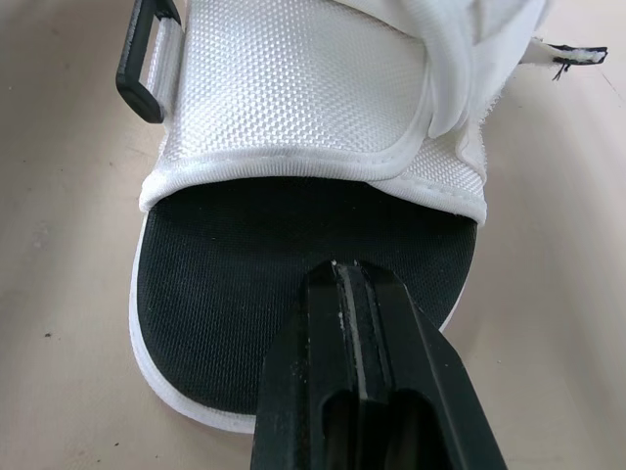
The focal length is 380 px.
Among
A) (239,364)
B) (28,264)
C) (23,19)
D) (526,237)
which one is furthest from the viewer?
(23,19)

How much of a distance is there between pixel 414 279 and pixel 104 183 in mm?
105

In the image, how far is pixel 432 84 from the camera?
94mm

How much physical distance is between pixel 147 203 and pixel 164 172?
0.015 m

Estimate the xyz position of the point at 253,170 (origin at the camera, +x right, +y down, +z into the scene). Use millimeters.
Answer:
(-13, -14, 84)

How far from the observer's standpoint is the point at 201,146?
0.282ft

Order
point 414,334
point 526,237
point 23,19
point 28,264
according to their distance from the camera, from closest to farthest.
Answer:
point 414,334 < point 28,264 < point 526,237 < point 23,19

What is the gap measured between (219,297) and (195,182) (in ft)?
0.091

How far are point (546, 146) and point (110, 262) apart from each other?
0.588 feet

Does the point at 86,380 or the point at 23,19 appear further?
the point at 23,19

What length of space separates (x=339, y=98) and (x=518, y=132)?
0.119m

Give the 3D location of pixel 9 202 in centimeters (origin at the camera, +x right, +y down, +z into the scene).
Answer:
(-9.7, -1.1, 11.9)

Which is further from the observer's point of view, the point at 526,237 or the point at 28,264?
the point at 526,237

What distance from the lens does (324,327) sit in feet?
0.208

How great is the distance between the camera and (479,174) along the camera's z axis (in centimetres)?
11.2

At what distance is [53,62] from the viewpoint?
15.8 cm

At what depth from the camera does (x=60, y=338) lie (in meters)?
0.098

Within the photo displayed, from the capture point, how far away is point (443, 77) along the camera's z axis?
90 millimetres

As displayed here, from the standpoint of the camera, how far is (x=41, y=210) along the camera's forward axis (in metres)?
0.119

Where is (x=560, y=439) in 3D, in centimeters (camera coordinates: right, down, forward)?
(6.6, 5.4, 10.0)

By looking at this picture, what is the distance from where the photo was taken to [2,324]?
0.324 ft

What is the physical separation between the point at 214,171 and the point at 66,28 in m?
0.150

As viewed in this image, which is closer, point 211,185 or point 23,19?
point 211,185
